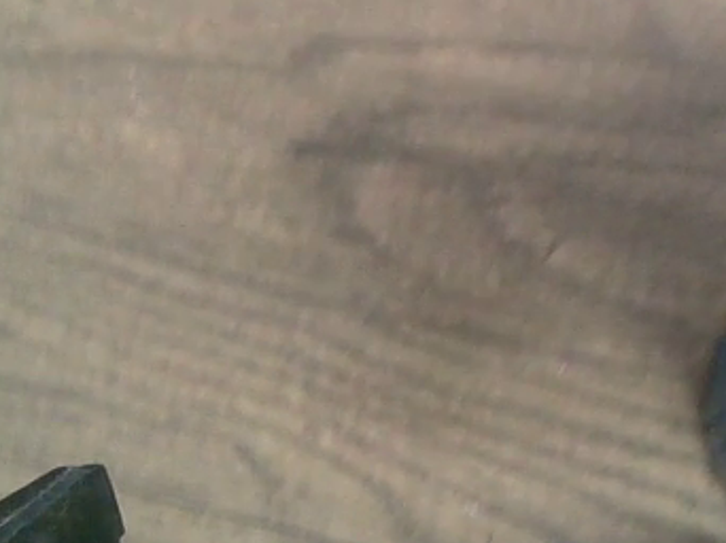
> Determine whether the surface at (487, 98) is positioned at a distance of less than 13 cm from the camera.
no
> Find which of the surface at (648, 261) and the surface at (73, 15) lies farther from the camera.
the surface at (73, 15)
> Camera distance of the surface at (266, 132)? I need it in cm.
23.8 cm
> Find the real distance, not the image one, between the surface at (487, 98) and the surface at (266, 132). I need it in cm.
6.3 cm
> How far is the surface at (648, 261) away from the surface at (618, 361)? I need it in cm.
2.8 cm
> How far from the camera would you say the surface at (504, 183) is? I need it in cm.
22.7 cm
